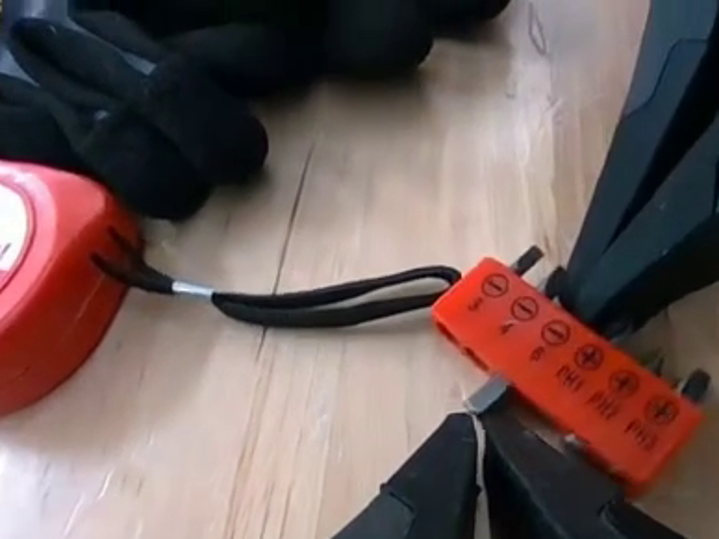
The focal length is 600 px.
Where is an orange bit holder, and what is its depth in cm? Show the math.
Pixel: (605, 399)
Edges: (463, 279), (670, 456)
Apparent size = √((670 - 463)² + (456 - 279)²) = 272 px
Physical size ≈ 4.7 cm
Distance from the camera = focal length · physical size / apparent size = 600 · 4.7 / 272 = 10.4 cm
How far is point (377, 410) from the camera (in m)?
0.12
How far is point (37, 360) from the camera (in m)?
0.12
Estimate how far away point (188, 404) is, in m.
0.12
